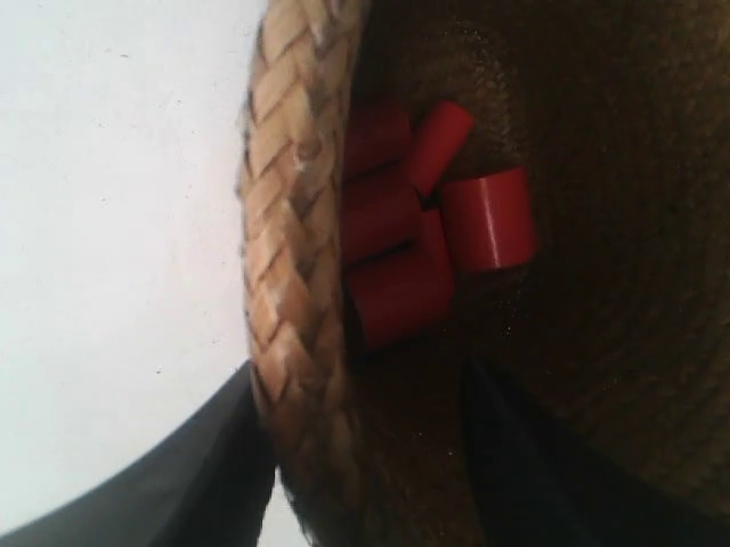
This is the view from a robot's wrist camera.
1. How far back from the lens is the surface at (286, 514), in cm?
That's 32.5 cm.
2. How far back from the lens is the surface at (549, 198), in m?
I'd say 0.341 m.
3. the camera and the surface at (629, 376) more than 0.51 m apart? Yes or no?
no
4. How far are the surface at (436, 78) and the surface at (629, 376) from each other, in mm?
Roughly 191 mm.
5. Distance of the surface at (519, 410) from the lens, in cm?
It's about 9.8 cm away.
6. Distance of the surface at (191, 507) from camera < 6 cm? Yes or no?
no
